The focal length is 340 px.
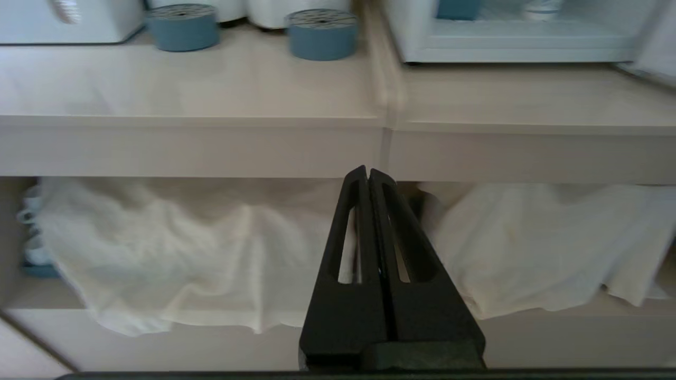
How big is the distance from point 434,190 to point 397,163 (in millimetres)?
276

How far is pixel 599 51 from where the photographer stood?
528mm

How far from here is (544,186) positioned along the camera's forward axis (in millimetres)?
647

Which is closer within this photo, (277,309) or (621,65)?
(621,65)

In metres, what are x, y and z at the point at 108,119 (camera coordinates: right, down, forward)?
(-0.288, -0.092, 0.430)

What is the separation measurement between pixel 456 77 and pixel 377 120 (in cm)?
17.6

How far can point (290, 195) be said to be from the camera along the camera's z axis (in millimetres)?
730

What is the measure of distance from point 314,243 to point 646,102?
590 mm

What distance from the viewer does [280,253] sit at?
73.6cm

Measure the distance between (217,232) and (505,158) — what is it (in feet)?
1.801

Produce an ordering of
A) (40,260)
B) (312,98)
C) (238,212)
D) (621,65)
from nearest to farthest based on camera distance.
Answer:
1. (312,98)
2. (621,65)
3. (238,212)
4. (40,260)

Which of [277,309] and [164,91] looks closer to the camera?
[164,91]

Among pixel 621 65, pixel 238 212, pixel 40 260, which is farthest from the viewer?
pixel 40 260

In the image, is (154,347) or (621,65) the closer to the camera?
(621,65)

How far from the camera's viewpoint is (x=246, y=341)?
2.751ft

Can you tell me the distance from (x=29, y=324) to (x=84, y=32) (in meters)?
0.684

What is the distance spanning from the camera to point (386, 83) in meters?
0.437

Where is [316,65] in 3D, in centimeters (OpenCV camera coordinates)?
(-3.5, -20.2, 54.7)

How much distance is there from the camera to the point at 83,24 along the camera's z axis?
0.589m

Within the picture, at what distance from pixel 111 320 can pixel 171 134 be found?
1.850ft

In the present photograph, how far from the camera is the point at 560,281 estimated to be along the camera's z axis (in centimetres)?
74.1

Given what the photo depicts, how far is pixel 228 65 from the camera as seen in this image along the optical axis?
547mm

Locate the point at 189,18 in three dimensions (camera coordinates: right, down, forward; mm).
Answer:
(-247, -289, 572)
